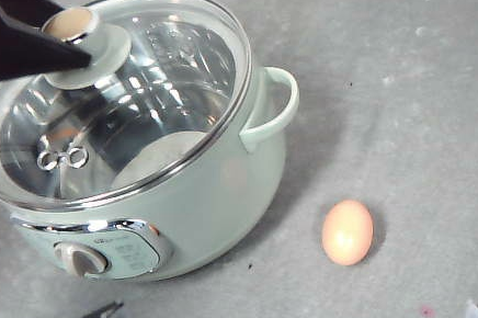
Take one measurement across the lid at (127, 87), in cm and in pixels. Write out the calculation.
Physical span ~ 22.9 cm
Edge pixels: (5, 200), (216, 6)
Apparent span = sqrt((216 - 5)**2 + (200 - 6)**2) = 287 px
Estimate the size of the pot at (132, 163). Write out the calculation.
Physical span ~ 23.8 cm
Edge pixels: (30, 244), (243, 32)
Apparent span = sqrt((243 - 30)**2 + (244 - 32)**2) = 301 px
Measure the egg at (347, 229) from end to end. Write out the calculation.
Physical span ~ 5.6 cm
Edge pixels: (347, 200), (347, 264)
Apparent span = 264 - 200 = 64 px
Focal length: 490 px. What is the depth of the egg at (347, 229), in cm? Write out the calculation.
Distance from the camera = focal length * physical span / apparent span = 490 * 5.6 / 64 = 42.9 cm
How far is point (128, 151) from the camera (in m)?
0.504
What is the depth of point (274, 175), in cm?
43.5
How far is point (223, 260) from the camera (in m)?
0.454
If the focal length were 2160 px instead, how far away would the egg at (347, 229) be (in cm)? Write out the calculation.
Distance from the camera = focal length * physical span / apparent span = 2160 * 5.6 / 64 = 189.0 cm
